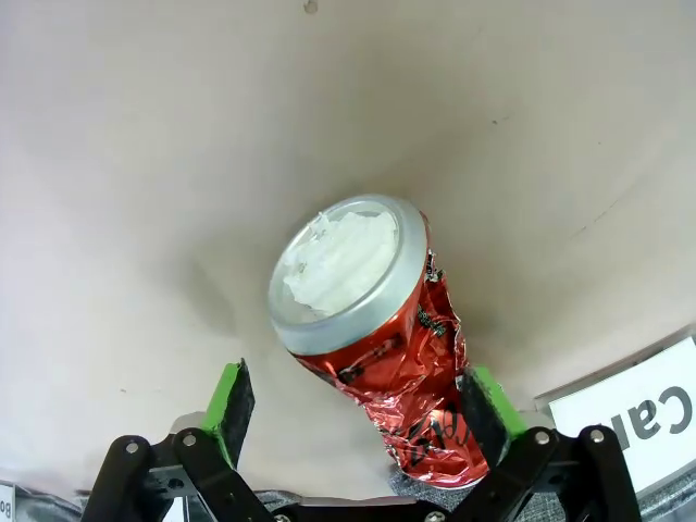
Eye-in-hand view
Is the distance from the camera to the point at <494, 272> smaller than the distance from the camera to the point at <281, 459>? yes
Could you figure out which of the point at <29, 361> and the point at <493, 107> is farther away? the point at <29, 361>
Please report the distance between the lens and the red can at <380, 347>. 4 inches
Looking at this photo, is the point at <214, 485> or the point at <456, 288> farther from where the picture was taken? the point at <456, 288>
Give me the range from the camera to the point at <306, 44>. 4 inches
Could you tell me how far apart the point at <306, 44> and the red can at <380, 347> really are? 3 inches
What's the 3D distance the point at <214, 485> to the point at <456, 288>? 4 inches
